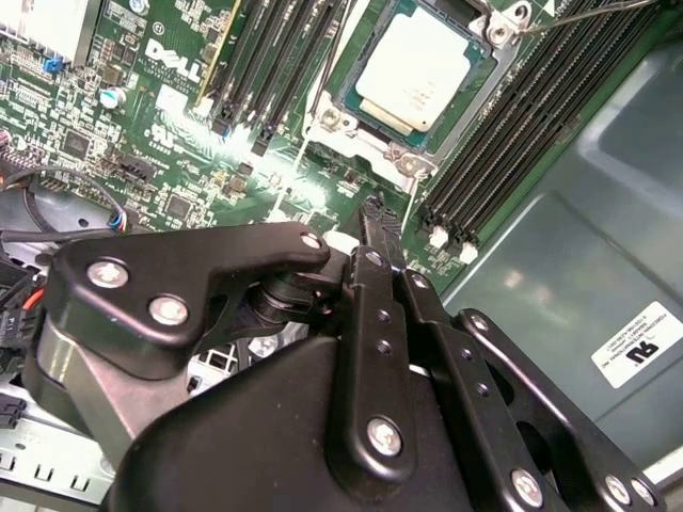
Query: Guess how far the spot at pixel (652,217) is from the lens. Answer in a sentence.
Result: The camera is 0.159 m from the spot at pixel (652,217).
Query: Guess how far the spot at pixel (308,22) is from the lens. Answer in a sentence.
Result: The camera is 0.187 m from the spot at pixel (308,22).
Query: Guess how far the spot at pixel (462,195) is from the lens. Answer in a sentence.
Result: The camera is 0.228 m from the spot at pixel (462,195).
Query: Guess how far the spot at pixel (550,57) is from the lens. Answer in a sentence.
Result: The camera is 0.196 m from the spot at pixel (550,57).
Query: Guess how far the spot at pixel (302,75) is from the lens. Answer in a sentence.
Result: The camera is 0.199 m from the spot at pixel (302,75).
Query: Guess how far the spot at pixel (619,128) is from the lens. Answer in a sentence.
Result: The camera is 0.200 m from the spot at pixel (619,128).
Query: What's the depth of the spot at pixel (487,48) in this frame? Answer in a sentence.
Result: Its depth is about 0.191 m.
